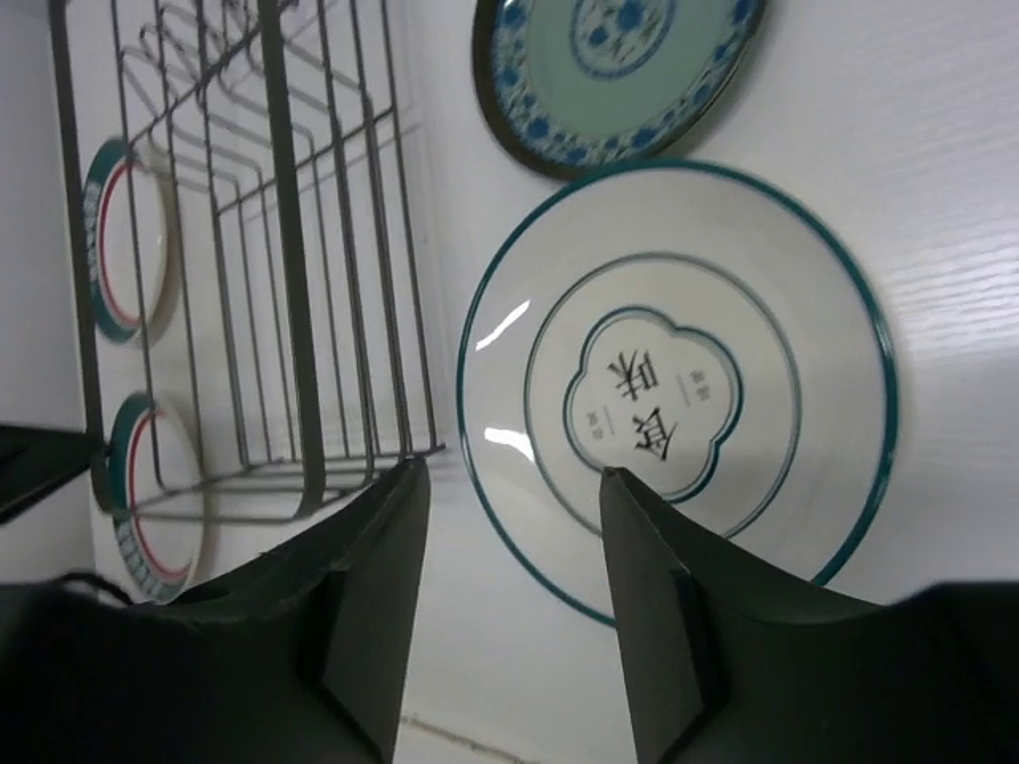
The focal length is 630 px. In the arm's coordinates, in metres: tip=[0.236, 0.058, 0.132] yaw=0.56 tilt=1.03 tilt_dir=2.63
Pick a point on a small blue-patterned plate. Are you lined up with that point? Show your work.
Small blue-patterned plate: pixel (589, 83)
Going straight down, the gripper lands at: (725, 440)
Offset right in the picture ≈ -0.060 m
Offset up in the picture ≈ 0.164 m
Picture right, in the arm's axes = (cos(yaw), sin(yaw)) = (cos(0.56), sin(0.56)) = (0.847, 0.531)
Picture up, in the arm's axes = (-sin(yaw), cos(yaw)) = (-0.531, 0.847)
Move = offset right × picture right + offset up × picture up = -0.060 × (0.847, 0.531) + 0.164 × (-0.531, 0.847) = (-0.138, 0.107) m
Goal = tip + move = (0.236, 0.058) + (-0.138, 0.107) = (0.098, 0.165) m
Distance to move = √((-0.138)² + 0.107²) = 0.175 m
Lined up (within 0.02 m)? 0.175 ≥ 0.02, so no
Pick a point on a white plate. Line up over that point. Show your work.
White plate: pixel (674, 327)
Going straight down, the gripper lands at: (725, 440)
Offset right in the picture ≈ -0.022 m
Offset up in the picture ≈ 0.048 m
Picture right, in the arm's axes = (cos(yaw), sin(yaw)) = (cos(0.56), sin(0.56)) = (0.847, 0.531)
Picture up, in the arm's axes = (-sin(yaw), cos(yaw)) = (-0.531, 0.847)
Move = offset right × picture right + offset up × picture up = -0.022 × (0.847, 0.531) + 0.048 × (-0.531, 0.847) = (-0.044, 0.029) m
Goal = tip + move = (0.236, 0.058) + (-0.044, 0.029) = (0.192, 0.087) m
Distance to move = √((-0.044)² + 0.029²) = 0.053 m
Lined up already (within 0.02 m)? 0.053 ≥ 0.02, so no
